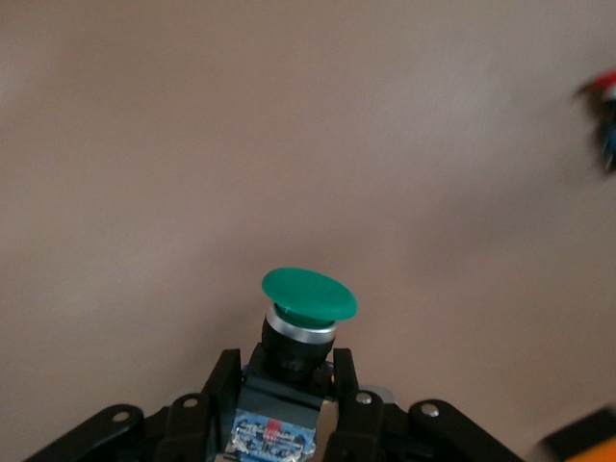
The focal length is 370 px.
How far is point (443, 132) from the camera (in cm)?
32.0
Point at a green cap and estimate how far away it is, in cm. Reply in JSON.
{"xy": [309, 298], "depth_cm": 14.4}
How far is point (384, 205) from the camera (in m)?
0.330
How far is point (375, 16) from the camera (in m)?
0.315
